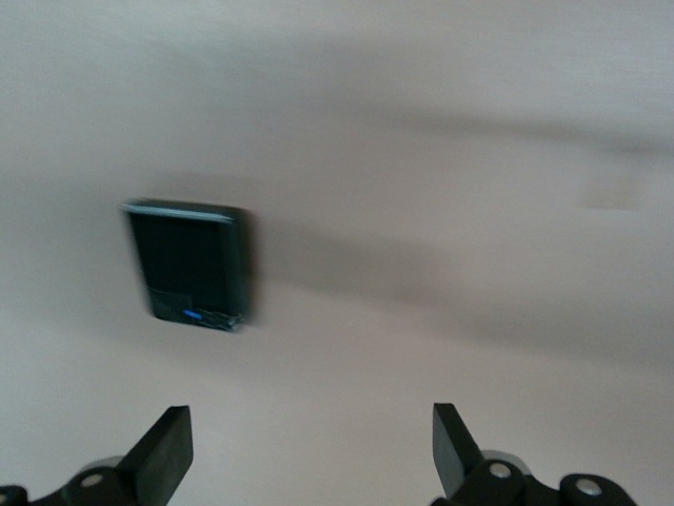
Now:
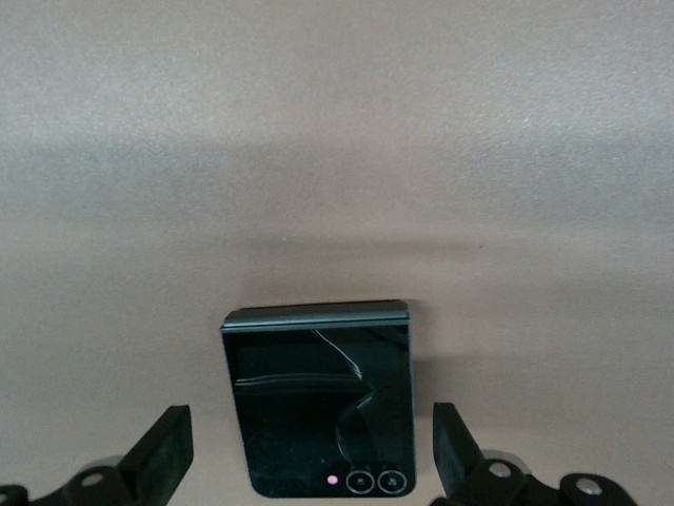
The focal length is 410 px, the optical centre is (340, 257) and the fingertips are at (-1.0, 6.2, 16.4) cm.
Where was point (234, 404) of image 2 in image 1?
[139, 259]
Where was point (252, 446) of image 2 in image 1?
[148, 286]
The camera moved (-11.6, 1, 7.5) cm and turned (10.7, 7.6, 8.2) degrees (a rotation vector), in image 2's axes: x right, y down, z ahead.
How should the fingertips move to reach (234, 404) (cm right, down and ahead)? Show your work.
Same point in image 1: (139, 259)
Lens distortion: small
Corrected for the turn = (139, 259) rotated by (-10.7, -7.6, -8.2) degrees = (68, 376)
Shift in x = 68 - 234 = -166 px
Pixels from centre = 68 - 340 = -272 px
Depth = (focal length * move right - pixels from centre * move ahead) / shift = (410 * (-11.6) - (-272) * 7.5) / (-166) = (-4756 - (-2040)) / (-166) = -2716 / (-166) = 16.4 cm
Right of the camera = (x - centre x) * depth / focal length = (234 - 340) * 16.4 / 410 = -4.2 cm
Down from the camera = (y - centre y) * depth / focal length = (404 - 257) * 16.4 / 410 = 5.9 cm
Offset = (right, down, depth) - fingertips = (-4.2, 5.9, 16.4) - (-1.0, 6.2, 16.4) = (-3.2, -0.3, 0.0) cm
Between the fingers? maybe
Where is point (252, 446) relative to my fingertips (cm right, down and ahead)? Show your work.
Same point in image 1: (148, 286)
Lens distortion: small
Corrected for the turn = (148, 286) rotated by (-10.7, -7.6, -8.2) degrees = (80, 405)
Shift in x = 80 - 252 = -172 px
Pixels from centre = 80 - 340 = -260 px
Depth = (focal length * move right - pixels from centre * move ahead) / shift = (410 * (-11.6) - (-260) * 7.5) / (-172) = (-4756 - (-1950)) / (-172) = -2806 / (-172) = 16.3 cm
Right of the camera = (x - centre x) * depth / focal length = (252 - 340) * 16.3 / 410 = -3.5 cm
Down from the camera = (y - centre y) * depth / focal length = (446 - 257) * 16.3 / 410 = 7.5 cm
Offset = (right, down, depth) - fingertips = (-3.5, 7.5, 16.3) - (-1.0, 6.2, 16.4) = (-2.5, 1.3, -0.1) cm
Between the fingers? maybe
